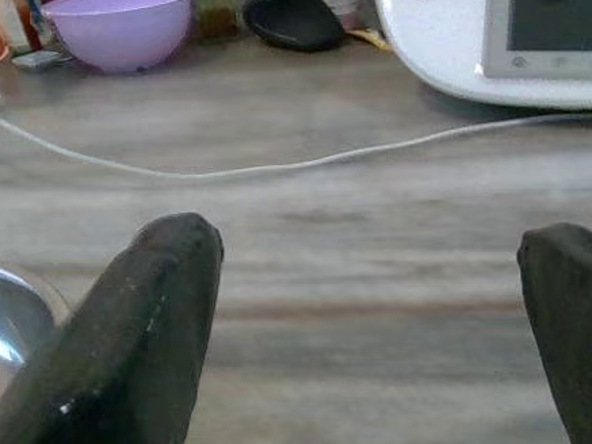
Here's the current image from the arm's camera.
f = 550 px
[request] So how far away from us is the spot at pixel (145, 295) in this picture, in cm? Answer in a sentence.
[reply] The range from the camera to the spot at pixel (145, 295) is 6.9 cm.
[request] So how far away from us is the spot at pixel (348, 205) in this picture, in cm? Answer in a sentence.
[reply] The range from the camera to the spot at pixel (348, 205) is 28.2 cm.
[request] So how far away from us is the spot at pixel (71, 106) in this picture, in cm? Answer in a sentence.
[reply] The range from the camera to the spot at pixel (71, 106) is 46.7 cm.
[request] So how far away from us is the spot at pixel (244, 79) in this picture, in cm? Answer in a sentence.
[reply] The range from the camera to the spot at pixel (244, 79) is 48.6 cm.
